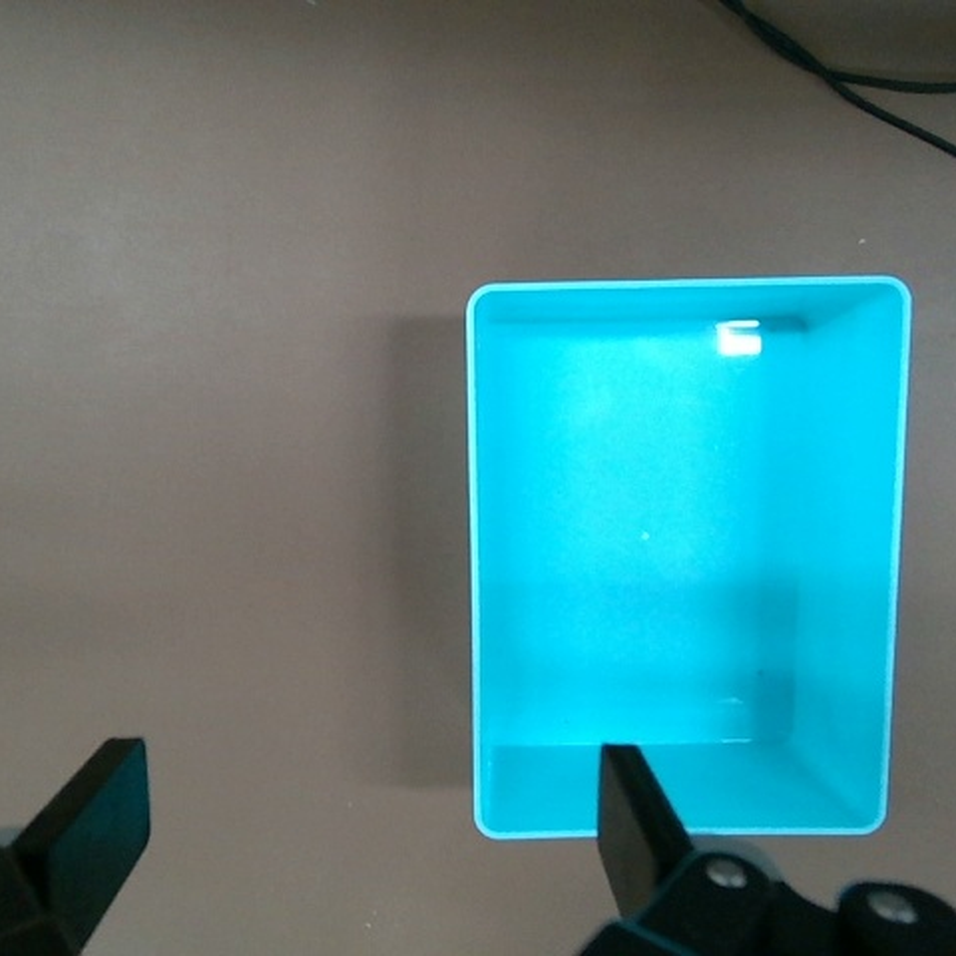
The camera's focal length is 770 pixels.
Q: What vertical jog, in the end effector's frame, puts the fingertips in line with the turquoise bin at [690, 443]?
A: up: 4.3 centimetres
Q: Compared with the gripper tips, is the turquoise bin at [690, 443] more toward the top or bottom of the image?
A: top
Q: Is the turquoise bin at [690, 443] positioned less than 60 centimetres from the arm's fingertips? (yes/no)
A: yes
